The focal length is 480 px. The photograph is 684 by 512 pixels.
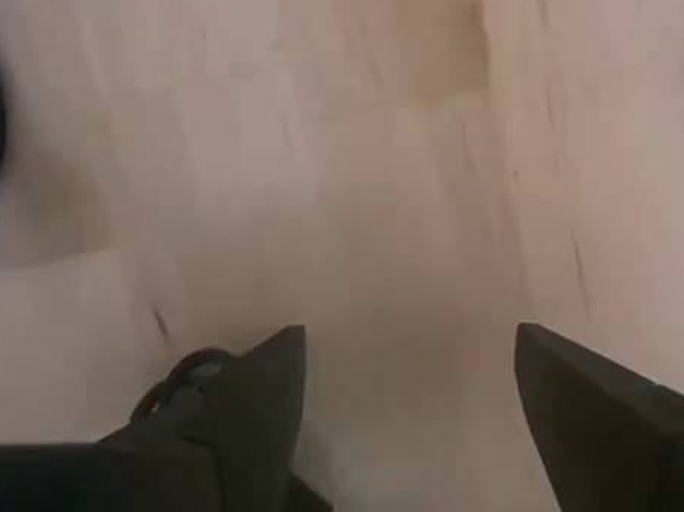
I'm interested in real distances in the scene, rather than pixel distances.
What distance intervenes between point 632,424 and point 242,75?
103 mm

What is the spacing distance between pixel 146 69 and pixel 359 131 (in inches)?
1.96

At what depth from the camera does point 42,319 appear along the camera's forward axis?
11.1 cm

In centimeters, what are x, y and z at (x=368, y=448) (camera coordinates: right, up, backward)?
(0.7, -4.7, -11.7)

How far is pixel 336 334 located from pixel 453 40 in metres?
0.076

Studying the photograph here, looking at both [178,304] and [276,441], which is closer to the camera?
[276,441]

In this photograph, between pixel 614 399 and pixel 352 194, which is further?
pixel 352 194

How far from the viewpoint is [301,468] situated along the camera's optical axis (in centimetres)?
11.6

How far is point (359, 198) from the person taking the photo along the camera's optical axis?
11.5 centimetres

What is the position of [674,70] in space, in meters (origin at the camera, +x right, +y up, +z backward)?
(0.085, 0.048, -0.119)

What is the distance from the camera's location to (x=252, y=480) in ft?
0.232

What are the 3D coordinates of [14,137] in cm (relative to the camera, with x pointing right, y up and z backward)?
(-7.2, 2.6, -11.0)

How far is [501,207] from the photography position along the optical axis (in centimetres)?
11.7

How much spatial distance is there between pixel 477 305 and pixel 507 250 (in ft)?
0.051

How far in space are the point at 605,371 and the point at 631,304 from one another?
0.171ft

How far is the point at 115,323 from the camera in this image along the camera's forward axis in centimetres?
11.2

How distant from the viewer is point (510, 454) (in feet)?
0.392

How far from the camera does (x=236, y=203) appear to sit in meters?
0.113

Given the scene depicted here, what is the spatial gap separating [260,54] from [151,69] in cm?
2.4

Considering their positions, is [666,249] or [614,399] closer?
[614,399]

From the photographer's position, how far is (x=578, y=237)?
0.119m
